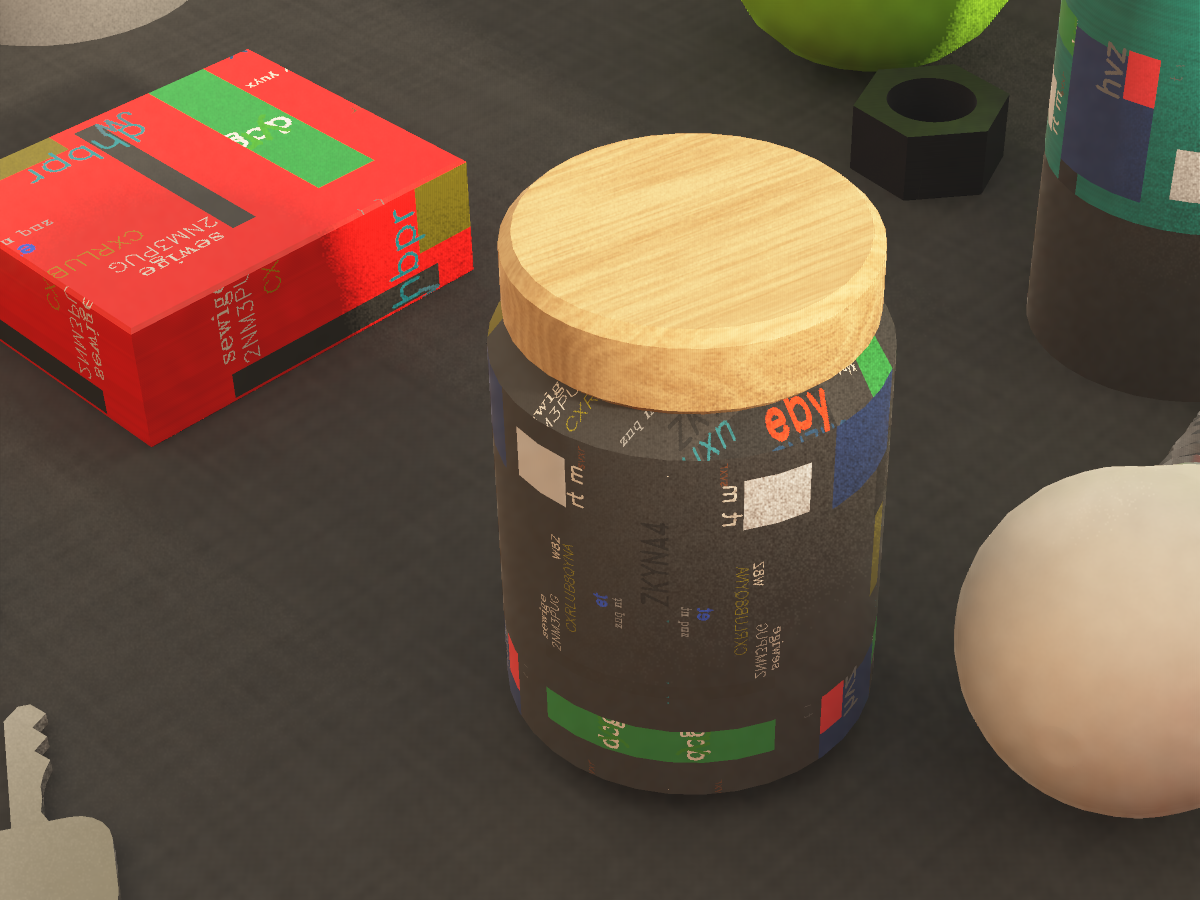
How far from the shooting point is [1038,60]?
0.57m

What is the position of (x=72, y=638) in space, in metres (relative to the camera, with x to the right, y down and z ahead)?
(-0.096, 0.034, 0.408)

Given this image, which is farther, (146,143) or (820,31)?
(820,31)

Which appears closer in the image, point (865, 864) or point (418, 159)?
point (865, 864)

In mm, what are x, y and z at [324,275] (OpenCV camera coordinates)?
(-57, -36, 466)

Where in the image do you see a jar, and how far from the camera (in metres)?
(691, 458), 0.324 metres

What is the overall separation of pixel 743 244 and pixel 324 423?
0.15 meters

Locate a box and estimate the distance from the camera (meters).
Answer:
[218, 240], 0.459 meters

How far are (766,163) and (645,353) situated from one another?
50mm

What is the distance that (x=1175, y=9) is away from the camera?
1.336 feet

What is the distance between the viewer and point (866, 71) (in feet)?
1.82

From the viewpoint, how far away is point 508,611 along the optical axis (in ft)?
1.22

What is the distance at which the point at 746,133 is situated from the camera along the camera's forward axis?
1.790 feet

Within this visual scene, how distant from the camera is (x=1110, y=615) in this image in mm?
335

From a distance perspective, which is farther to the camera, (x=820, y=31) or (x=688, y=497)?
(x=820, y=31)

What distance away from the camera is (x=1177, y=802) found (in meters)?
0.35

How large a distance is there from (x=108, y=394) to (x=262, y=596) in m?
0.07

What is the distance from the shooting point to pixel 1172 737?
33.6 cm
